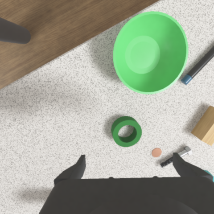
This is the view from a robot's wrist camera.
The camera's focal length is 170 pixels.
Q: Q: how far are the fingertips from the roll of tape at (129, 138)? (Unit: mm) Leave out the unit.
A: 110
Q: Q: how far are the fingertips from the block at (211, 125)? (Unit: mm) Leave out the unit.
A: 187
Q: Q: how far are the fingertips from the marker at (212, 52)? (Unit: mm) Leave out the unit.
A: 219
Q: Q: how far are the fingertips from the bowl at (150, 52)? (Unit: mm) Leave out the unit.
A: 165
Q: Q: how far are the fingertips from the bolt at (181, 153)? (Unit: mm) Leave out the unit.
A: 182
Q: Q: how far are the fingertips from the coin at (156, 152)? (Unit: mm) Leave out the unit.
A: 156
